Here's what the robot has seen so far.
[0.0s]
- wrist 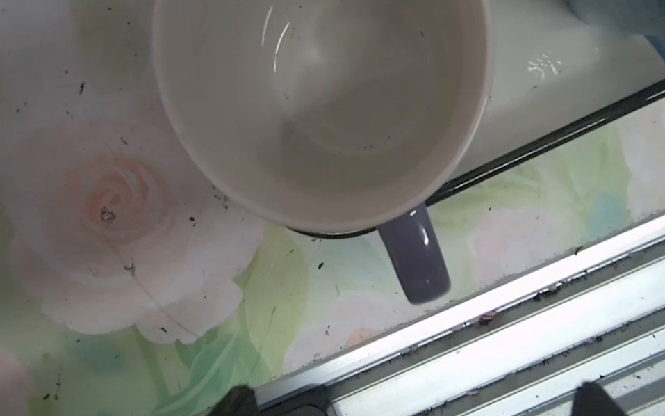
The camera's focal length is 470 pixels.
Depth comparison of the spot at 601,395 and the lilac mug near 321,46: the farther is the lilac mug near 321,46.
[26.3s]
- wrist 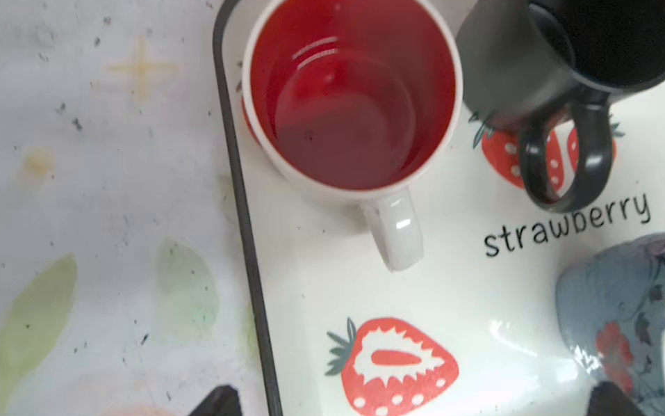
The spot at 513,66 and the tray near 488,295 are 12.2cm apart.
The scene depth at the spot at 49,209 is 25.7cm.
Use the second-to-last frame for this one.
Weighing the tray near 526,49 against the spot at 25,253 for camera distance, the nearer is the tray near 526,49.
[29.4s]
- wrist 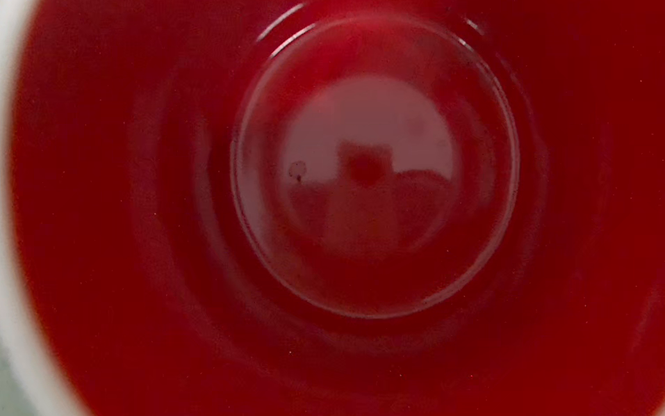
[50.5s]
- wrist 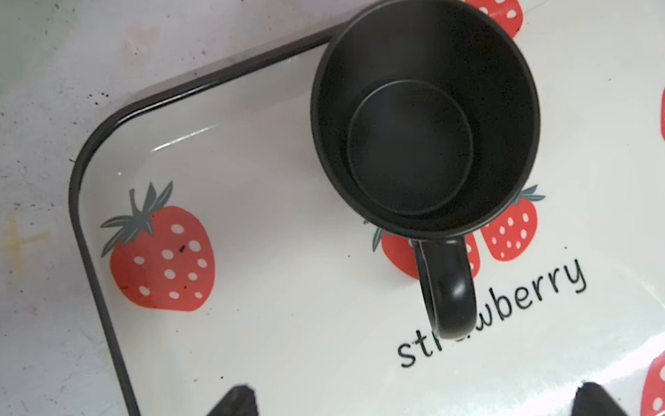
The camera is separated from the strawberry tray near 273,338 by 25.8cm.
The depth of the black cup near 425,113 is 24.4cm.
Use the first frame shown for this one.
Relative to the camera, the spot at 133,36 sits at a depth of 21.7cm.
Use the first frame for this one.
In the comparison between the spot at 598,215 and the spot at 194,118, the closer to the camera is the spot at 194,118.
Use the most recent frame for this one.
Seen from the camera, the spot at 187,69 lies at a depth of 27.0cm.
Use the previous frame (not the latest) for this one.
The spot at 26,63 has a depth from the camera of 5.4cm.
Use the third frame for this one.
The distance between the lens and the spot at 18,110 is 5.4cm.
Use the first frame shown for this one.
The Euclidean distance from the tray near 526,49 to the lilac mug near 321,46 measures 9.0cm.
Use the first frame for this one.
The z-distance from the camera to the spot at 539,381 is 22.0cm.
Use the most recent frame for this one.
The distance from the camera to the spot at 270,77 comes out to 25.2cm.
